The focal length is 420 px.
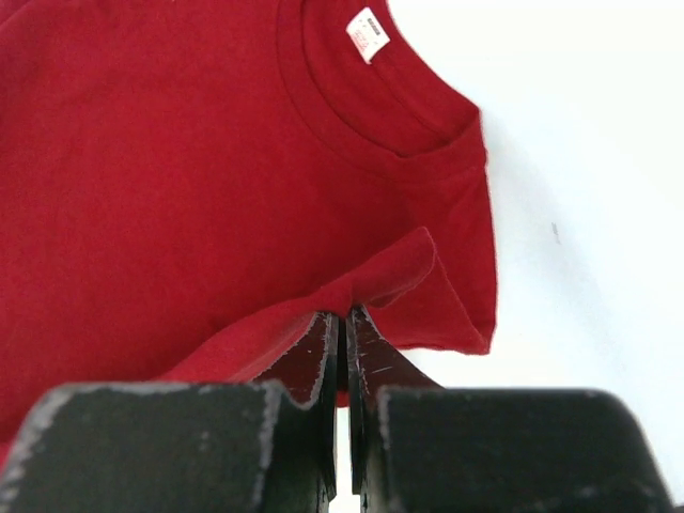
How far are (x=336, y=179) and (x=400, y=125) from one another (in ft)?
0.18

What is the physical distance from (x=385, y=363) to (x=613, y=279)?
208 mm

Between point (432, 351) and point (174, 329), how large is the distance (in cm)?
20.4

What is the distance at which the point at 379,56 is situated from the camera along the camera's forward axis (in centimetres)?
26.0

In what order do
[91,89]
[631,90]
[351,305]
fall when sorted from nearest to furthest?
[351,305] < [631,90] < [91,89]

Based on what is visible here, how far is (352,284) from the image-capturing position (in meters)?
0.16

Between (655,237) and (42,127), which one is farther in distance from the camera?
(42,127)

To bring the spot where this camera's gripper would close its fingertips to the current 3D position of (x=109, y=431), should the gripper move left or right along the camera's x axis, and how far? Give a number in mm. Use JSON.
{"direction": "left", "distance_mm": 17}

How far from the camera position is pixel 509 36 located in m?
0.24

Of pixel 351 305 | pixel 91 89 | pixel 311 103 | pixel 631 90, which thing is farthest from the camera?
pixel 91 89

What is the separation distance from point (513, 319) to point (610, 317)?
0.173ft

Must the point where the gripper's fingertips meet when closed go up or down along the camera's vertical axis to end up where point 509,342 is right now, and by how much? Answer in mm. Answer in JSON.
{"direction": "down", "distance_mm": 34}

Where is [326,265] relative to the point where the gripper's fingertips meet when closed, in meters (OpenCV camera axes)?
(-0.013, -0.013, 0.138)

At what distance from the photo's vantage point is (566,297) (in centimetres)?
24.4

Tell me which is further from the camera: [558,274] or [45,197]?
[45,197]

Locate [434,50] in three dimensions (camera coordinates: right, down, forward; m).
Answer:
(0.053, -0.127, 0.252)

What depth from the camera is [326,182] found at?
0.28 m

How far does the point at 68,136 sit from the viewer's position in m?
0.35

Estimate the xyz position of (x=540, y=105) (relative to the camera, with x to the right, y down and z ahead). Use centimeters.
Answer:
(11.1, -8.8, 23.7)

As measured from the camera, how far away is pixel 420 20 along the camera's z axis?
0.25 meters

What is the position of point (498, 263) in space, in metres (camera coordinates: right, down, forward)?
(0.092, 0.002, 0.254)

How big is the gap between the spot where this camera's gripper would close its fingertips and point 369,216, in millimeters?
133

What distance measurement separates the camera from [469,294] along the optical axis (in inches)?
10.11

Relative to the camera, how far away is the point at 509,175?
24.6cm

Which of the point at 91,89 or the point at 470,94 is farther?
the point at 91,89

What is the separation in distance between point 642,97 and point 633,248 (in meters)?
0.08

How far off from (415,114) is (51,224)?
0.33 m
